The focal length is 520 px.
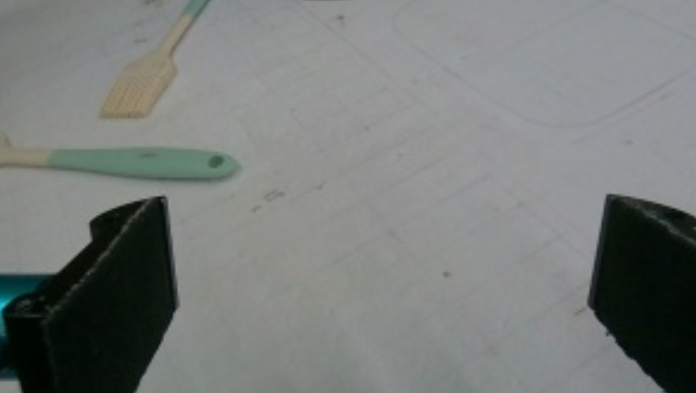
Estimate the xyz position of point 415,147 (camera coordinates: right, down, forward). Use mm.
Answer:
(30, -22, 232)

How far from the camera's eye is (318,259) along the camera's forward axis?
19.8cm

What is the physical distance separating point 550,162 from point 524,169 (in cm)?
1.1

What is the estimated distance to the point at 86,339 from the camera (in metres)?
0.067

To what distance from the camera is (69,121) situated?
0.945ft

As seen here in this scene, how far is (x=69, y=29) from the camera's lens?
0.368 m

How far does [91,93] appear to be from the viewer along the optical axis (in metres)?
0.305

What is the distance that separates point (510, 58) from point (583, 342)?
0.155m

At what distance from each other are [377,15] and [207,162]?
0.145 m

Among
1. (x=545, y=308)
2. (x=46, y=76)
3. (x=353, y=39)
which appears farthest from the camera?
(x=46, y=76)

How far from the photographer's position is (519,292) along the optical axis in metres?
0.177

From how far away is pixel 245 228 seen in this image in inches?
8.44

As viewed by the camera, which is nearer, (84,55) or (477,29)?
(477,29)

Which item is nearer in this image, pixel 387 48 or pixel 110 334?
pixel 110 334

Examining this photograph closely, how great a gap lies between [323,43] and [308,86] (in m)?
0.041

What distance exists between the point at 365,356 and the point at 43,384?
0.120m

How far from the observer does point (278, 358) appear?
17.3cm

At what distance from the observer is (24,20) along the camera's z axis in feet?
1.292

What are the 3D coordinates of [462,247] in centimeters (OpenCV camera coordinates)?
(4.2, 1.9, 19.2)

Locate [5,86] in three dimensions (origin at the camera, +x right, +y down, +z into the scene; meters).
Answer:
(-0.224, -0.072, 0.327)

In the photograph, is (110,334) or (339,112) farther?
(339,112)

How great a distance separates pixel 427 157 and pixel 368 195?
0.032 meters

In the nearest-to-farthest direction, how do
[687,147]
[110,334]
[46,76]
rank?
[110,334], [687,147], [46,76]
